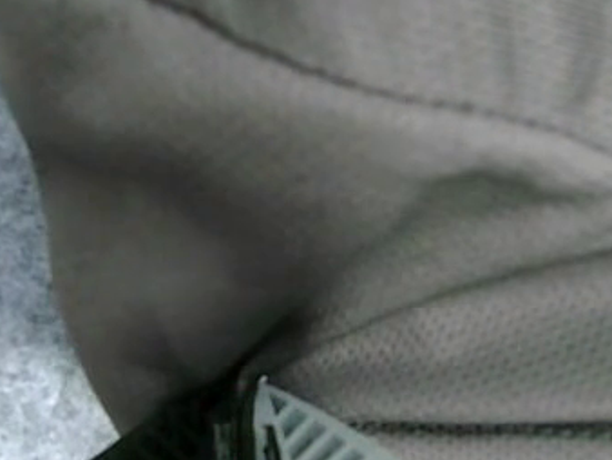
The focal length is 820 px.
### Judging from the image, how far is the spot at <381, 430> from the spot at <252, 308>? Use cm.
2.7 centimetres.

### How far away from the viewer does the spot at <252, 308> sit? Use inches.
4.7 inches.

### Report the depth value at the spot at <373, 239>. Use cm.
11.7 centimetres.

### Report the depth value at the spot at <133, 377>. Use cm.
12.2 centimetres.

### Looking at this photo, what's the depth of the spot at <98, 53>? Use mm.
106 millimetres.

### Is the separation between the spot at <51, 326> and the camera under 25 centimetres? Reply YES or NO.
YES.

